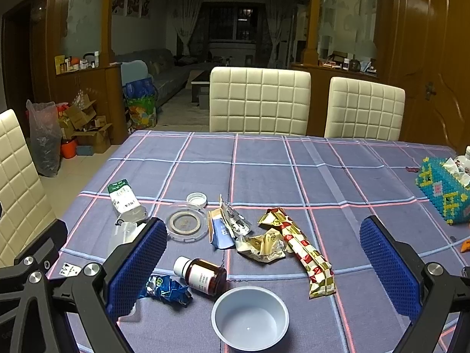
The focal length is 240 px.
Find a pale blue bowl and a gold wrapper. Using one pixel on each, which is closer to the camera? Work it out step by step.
Pale blue bowl: pixel (249, 318), depth ≈ 23.9 cm
Gold wrapper: pixel (264, 247), depth ≈ 35.1 cm
Comparison: 23.9 < 35.1
Closer: pale blue bowl
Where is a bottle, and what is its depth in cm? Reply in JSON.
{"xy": [203, 275], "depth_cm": 27.1}
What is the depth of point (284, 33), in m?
5.186
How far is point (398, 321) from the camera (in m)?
0.239
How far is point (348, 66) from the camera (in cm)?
218.1
